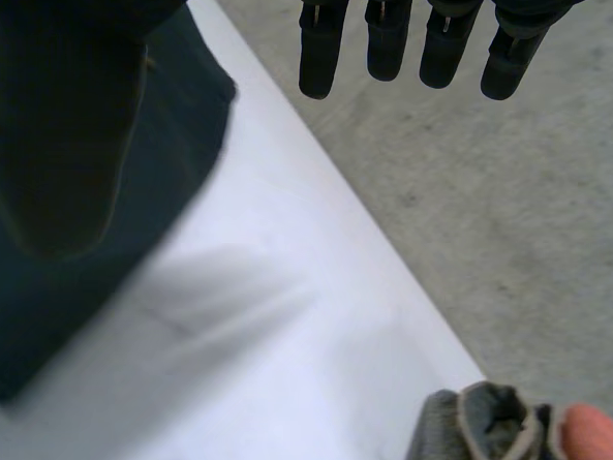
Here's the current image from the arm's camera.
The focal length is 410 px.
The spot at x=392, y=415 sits 38.6 centimeters from the camera.
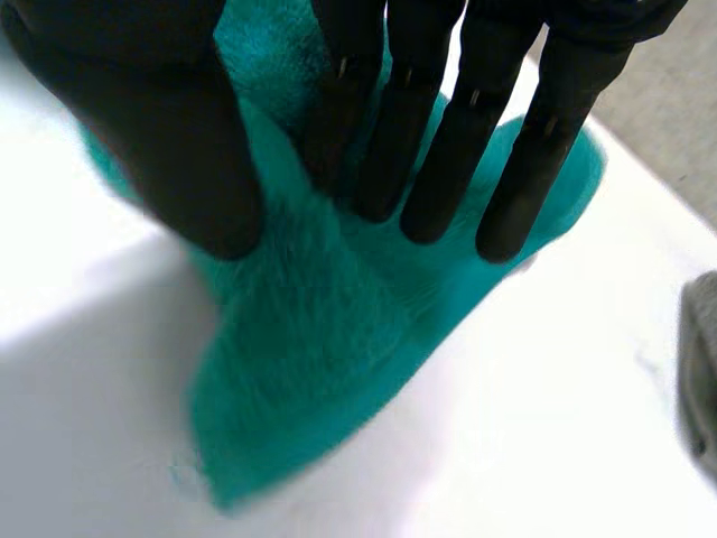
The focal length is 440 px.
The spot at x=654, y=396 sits 23.6 centimeters from the camera.
